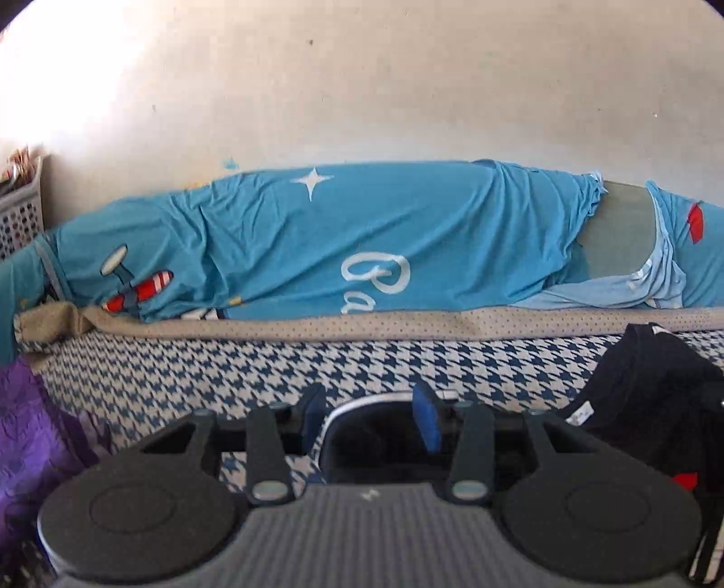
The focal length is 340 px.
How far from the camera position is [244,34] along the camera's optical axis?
0.32 metres

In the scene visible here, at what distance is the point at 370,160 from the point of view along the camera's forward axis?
1.340ft

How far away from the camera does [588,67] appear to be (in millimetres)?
300

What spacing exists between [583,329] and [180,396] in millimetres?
441

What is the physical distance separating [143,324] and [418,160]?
43.5 cm

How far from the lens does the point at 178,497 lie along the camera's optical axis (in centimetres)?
5.1

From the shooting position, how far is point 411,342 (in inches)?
14.06

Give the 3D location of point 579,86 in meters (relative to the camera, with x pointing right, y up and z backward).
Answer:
(0.289, 0.312, -0.319)

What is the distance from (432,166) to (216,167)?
30.7cm

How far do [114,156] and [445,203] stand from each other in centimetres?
55.1

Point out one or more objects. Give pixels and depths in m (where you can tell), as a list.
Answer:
- light blue printed sheet (362, 235): 0.362 m
- beige dotted strip (407, 321): 0.358 m
- garment (655, 398)
- plastic basket (20, 212)

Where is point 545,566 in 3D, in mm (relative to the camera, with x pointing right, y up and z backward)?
(28, -41, -37)

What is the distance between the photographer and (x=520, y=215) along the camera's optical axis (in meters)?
0.34

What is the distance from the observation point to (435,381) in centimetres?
30.3

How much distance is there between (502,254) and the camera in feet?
1.15

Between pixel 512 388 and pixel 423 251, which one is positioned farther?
pixel 423 251

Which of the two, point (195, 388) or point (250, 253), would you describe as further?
point (250, 253)

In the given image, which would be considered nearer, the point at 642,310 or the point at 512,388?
the point at 512,388
